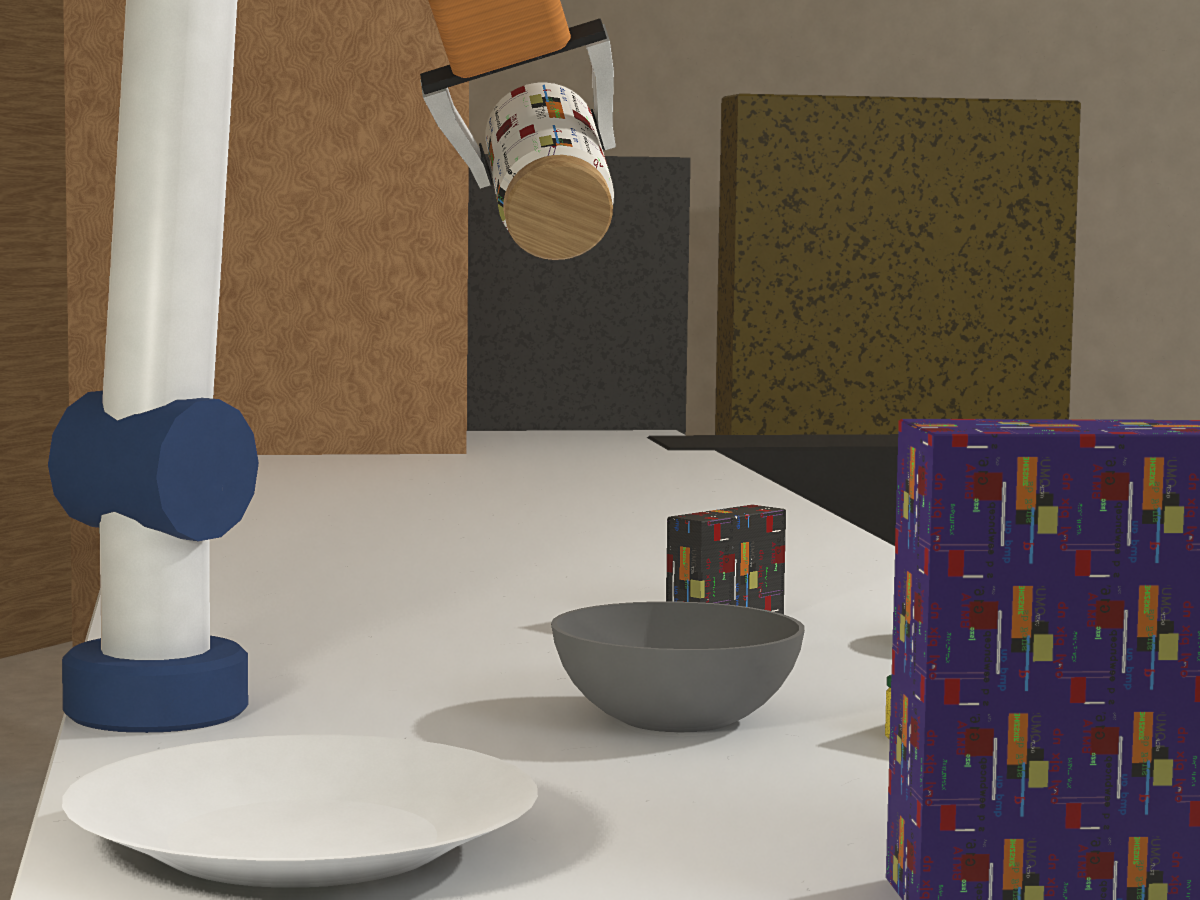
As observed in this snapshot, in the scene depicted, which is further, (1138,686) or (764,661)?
(764,661)

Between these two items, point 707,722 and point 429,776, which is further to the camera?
point 707,722

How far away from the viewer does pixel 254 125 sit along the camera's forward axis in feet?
7.706

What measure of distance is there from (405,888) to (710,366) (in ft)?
13.626

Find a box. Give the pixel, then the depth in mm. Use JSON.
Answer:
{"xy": [728, 557], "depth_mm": 1469}

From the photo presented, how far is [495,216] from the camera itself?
8.631ft

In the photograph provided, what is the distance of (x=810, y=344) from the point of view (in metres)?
3.718

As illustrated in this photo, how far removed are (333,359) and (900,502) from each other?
153.7cm

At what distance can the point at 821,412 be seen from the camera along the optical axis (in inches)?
147.04

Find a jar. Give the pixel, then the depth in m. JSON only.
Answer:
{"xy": [549, 171], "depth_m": 1.405}

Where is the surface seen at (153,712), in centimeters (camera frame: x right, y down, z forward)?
(-23.2, 13.6, 116.8)

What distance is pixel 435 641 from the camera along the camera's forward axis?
1.419m

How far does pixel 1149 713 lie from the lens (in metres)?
0.881

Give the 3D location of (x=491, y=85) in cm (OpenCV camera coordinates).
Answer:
(-25.3, -84.9, 524.5)

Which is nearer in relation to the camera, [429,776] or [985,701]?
[985,701]

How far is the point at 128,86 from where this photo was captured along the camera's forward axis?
1176mm

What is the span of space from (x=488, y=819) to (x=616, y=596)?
24.48 inches

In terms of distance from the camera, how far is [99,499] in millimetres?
1179

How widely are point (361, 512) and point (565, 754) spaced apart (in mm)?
866
